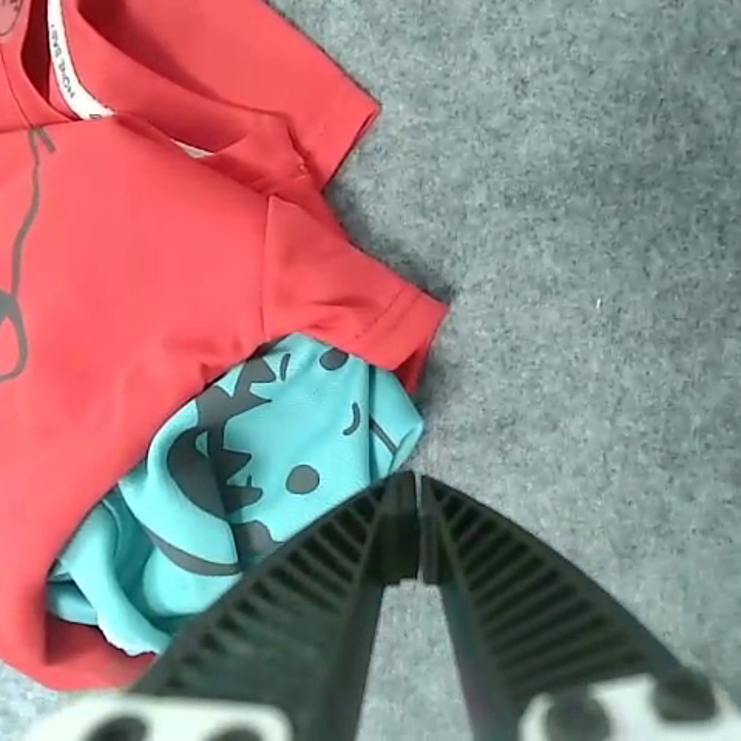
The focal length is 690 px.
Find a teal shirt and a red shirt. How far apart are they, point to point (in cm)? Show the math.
Teal shirt: at (263, 480), depth ≈ 22.0 cm
Red shirt: at (139, 295), depth ≈ 21.2 cm
Gap in the image plane ≈ 6.7 cm
Depth gap = 22.0 − 21.2 = 0.8 cm
Total distance = √(gap in the image plane² + depth gap²) = √(6.7² + 0.8²) = 6.7 cm
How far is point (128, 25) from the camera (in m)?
0.232
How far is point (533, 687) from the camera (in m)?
0.079
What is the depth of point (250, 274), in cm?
21.2
